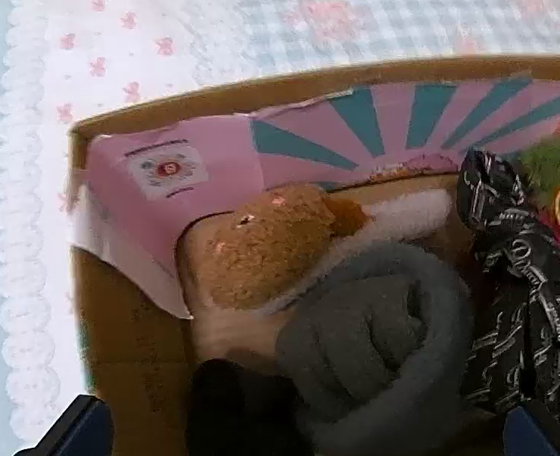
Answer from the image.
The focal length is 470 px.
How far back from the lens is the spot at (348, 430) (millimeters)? approx. 130 mm
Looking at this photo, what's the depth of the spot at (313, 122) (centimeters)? approx. 14.9 cm
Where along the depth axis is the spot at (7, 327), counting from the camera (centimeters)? approx. 18.0 cm
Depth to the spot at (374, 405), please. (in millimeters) approx. 127 mm
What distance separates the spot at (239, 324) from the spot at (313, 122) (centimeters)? approx. 7.9 cm
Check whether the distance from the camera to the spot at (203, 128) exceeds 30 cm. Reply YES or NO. NO
